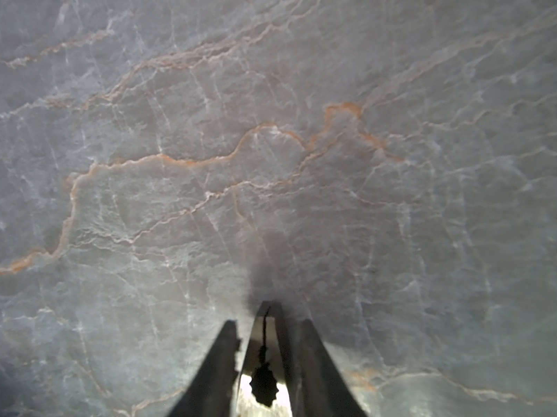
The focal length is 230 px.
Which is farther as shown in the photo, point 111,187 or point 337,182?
point 111,187

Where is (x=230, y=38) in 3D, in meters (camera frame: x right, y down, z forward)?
(-0.021, -0.069, 0.099)

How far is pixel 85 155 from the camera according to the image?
0.390ft

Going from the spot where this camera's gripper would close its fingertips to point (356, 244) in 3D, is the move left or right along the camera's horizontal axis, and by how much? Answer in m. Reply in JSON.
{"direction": "right", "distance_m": 0.036}

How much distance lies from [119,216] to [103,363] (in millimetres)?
79

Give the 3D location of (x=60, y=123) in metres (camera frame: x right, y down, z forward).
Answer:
(-0.121, -0.044, 0.121)

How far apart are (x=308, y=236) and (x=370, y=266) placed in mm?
26

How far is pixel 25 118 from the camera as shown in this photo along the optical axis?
0.13m

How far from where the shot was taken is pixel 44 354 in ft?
0.45

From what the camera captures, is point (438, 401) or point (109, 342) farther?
point (109, 342)

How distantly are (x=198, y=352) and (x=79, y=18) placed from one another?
0.561 feet

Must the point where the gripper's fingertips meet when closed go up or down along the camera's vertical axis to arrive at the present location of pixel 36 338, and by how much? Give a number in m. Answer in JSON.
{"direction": "down", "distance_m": 0.026}

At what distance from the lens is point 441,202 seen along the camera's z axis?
8.9cm

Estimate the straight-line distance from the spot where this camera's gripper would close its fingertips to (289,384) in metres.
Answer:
0.02

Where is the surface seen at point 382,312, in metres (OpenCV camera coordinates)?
(0.041, 0.038, 0.096)

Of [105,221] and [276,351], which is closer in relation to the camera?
[276,351]

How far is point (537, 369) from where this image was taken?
0.287 ft

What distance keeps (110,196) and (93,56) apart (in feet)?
0.23

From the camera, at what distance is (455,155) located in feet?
0.29

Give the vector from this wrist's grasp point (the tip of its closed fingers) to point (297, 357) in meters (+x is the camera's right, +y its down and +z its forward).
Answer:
(0.013, 0.012, 0.008)

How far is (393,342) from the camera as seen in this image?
9.6 centimetres

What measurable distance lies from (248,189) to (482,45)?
96 millimetres

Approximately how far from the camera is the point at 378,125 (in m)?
0.09

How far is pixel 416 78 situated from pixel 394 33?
0.02 metres

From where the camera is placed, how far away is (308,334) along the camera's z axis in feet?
0.28
